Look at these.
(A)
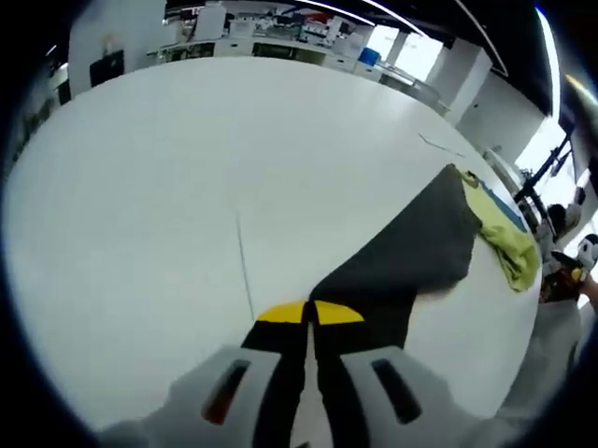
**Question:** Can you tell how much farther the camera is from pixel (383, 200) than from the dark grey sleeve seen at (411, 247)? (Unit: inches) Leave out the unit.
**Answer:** 1.6

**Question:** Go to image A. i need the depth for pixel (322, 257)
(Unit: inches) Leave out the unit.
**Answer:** 6.1

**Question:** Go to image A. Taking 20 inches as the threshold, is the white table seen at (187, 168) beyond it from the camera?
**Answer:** No

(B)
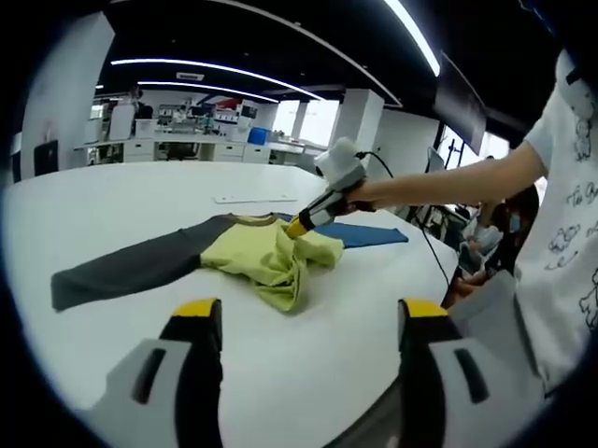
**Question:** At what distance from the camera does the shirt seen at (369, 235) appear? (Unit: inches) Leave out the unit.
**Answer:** 23.2

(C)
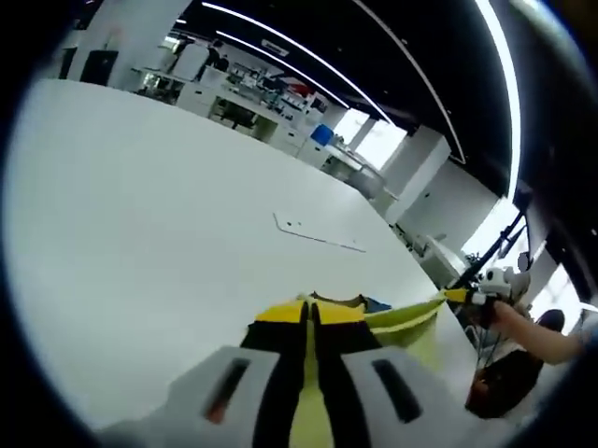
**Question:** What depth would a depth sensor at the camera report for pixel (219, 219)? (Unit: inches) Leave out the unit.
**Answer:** 12.1

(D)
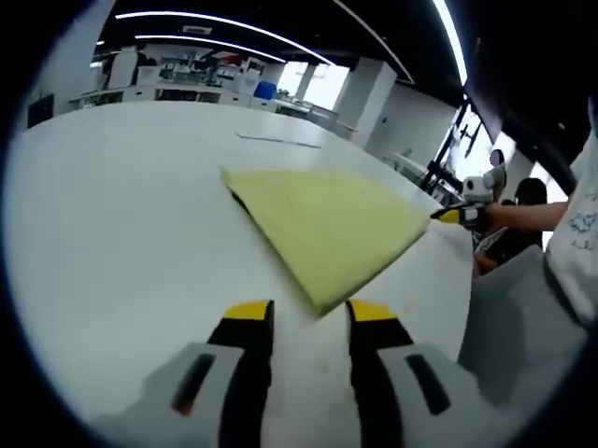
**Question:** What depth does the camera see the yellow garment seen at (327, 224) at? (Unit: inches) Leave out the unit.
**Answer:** 9.8

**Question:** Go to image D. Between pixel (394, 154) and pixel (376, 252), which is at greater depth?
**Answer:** pixel (394, 154)

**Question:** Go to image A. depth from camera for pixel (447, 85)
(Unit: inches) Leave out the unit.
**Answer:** 108.2

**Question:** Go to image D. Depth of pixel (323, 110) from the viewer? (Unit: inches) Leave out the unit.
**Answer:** 103.8

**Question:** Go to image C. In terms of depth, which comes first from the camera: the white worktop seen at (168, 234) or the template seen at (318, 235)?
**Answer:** white worktop

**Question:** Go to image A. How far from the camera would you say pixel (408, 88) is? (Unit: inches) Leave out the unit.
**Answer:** 82.2

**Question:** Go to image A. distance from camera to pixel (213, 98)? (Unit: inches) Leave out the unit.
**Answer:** 11.1

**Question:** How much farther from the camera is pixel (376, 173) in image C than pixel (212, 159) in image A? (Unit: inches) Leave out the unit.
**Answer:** 100.0

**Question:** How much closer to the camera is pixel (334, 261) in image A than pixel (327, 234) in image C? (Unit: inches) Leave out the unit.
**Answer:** 13.3

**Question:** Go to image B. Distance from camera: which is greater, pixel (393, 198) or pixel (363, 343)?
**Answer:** pixel (393, 198)

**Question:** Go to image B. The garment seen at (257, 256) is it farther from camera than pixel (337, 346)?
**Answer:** Yes

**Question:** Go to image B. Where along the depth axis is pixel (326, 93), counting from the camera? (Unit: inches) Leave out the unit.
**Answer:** 199.7

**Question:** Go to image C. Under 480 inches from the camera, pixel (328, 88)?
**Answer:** Yes

